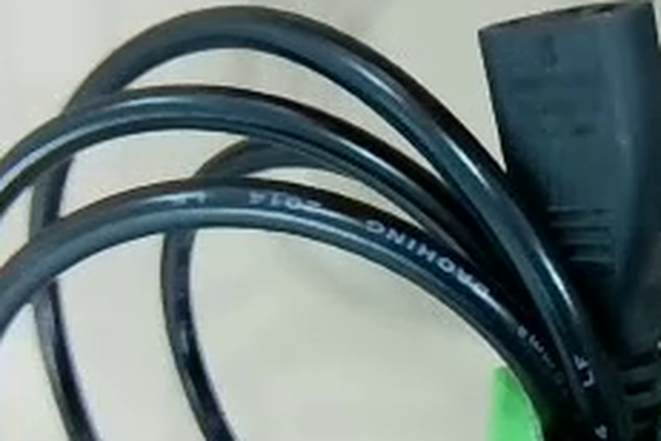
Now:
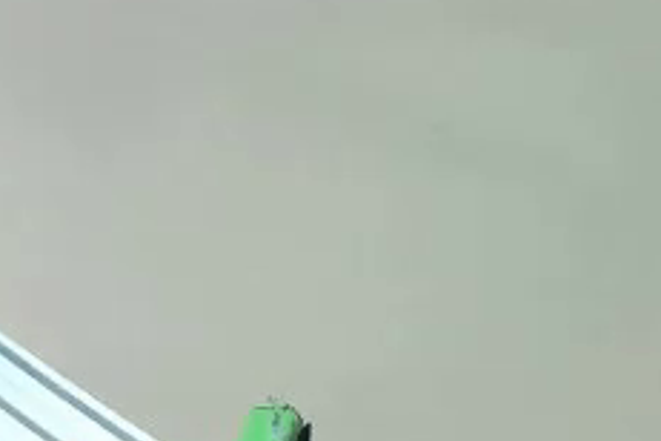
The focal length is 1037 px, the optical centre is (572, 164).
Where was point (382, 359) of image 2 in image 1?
out of view
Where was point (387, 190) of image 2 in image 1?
out of view
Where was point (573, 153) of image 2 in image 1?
out of view
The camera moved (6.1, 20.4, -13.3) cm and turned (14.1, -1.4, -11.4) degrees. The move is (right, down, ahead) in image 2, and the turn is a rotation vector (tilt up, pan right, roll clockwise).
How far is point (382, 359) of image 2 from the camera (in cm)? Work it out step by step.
Same point in image 1: out of view, so can't triangulate
Depth ≈ 38.5 cm
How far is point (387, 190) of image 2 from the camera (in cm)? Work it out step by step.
Same point in image 1: out of view, so can't triangulate
Depth ≈ 38.5 cm
